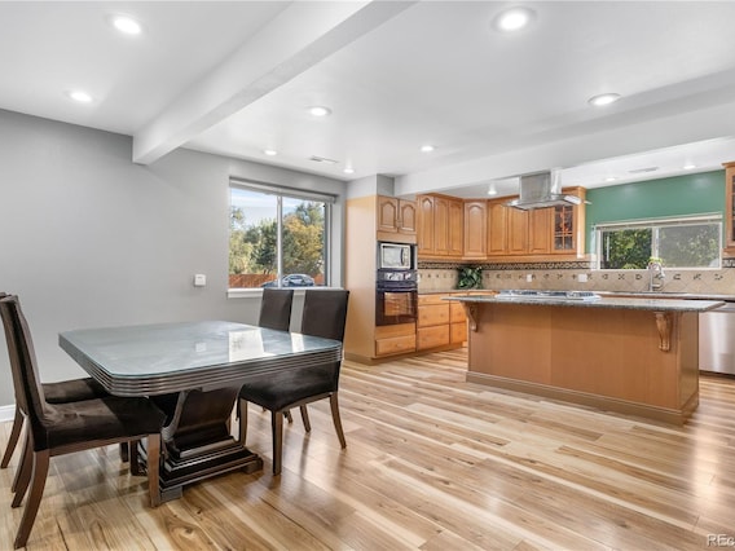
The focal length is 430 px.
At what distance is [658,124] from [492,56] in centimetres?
183

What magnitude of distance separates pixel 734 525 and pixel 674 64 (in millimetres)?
2431

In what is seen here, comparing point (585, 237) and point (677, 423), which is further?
point (585, 237)

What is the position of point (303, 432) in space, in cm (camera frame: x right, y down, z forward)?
(-45, 110, 299)

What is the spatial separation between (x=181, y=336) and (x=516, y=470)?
2.09m

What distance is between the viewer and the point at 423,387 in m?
4.17

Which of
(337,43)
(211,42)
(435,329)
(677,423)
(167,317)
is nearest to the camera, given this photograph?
(337,43)

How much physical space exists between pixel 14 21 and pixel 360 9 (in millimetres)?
1847

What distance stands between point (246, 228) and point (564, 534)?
413 cm

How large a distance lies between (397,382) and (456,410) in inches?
41.2

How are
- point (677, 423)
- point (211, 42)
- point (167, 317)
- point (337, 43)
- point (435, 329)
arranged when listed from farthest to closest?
point (435, 329) > point (167, 317) > point (677, 423) > point (211, 42) > point (337, 43)

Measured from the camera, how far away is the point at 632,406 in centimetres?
329

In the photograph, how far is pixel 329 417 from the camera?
3310 millimetres

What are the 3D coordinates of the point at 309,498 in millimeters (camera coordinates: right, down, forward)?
(-281, 1092, 2090)

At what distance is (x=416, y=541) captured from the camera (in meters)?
1.75

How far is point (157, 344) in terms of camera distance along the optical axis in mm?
2304

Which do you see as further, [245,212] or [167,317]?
[245,212]

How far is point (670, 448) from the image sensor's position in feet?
8.70

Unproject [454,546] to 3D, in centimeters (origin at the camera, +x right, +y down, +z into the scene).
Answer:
(35, 109, 171)

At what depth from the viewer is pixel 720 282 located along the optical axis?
4968mm

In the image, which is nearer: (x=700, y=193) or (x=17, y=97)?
(x=17, y=97)

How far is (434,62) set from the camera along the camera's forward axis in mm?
2520

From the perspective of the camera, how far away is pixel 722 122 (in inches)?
120
